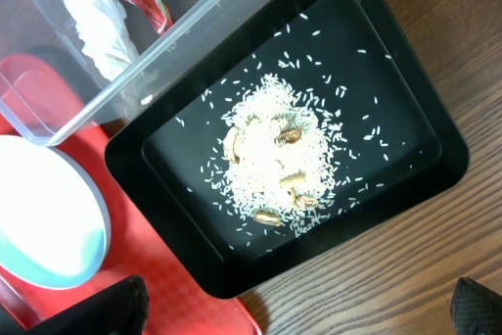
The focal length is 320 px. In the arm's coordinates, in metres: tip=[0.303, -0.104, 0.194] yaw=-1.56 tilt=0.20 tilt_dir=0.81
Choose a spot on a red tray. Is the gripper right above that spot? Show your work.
Red tray: at (199, 322)
Going straight down, the gripper lands at: (333, 150)
Gap right in the image ≈ -0.152 m
Gap up in the image ≈ -0.216 m
Image right, in the arm's axes = (cos(yaw), sin(yaw)) = (cos(-1.56), sin(-1.56)) = (0.011, -1.000)
Image up, in the arm's axes = (-sin(yaw), cos(yaw)) = (1.000, 0.011)
Move = gap right × image right + gap up × image up = -0.152 × (0.011, -1.000) + (-0.216) × (1.000, 0.011) = (-0.218, 0.150) m
Goal = tip + move = (0.303, -0.104) + (-0.218, 0.150) = (0.085, 0.046) m
Distance to move = √((-0.218)² + 0.150²) = 0.265 m
Lined up (within 0.02 m)? 0.265 ≥ 0.02, so no
